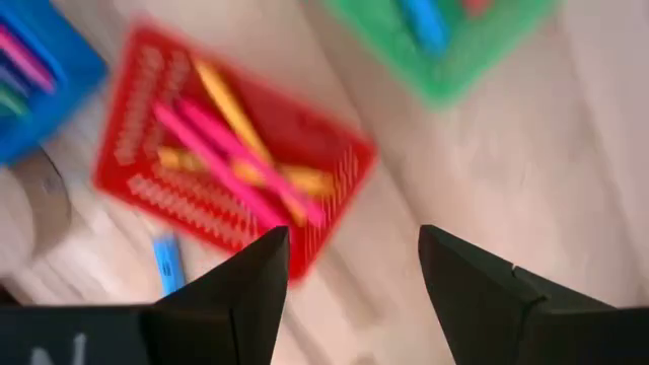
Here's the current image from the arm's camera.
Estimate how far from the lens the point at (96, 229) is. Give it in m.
The z-distance from the camera to the point at (96, 229) is 0.291 m.
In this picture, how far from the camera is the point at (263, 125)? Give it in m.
The distance from the camera to the point at (263, 125) is 0.244 m.
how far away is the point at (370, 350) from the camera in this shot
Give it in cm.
From where the picture was taken, the point at (370, 350) is about 30.5 cm away.
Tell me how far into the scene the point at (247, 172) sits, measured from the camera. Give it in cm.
The camera sees the point at (247, 172) at a depth of 23.3 cm.
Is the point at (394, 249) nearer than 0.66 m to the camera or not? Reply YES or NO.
YES
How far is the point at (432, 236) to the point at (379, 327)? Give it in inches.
The direct distance between the point at (432, 236) and the point at (379, 327) works out to 9.1 in.
